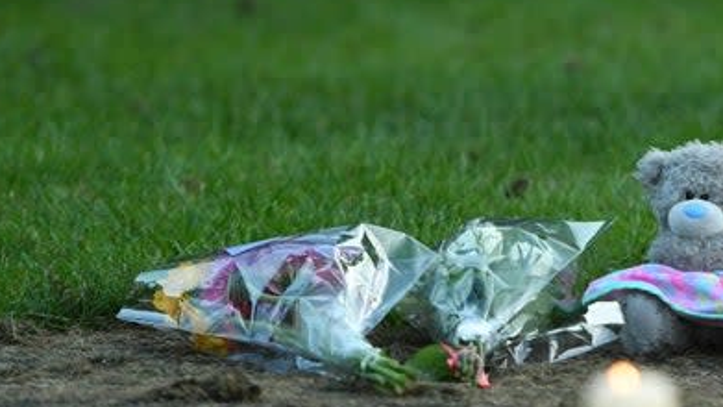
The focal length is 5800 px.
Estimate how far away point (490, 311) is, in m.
8.18
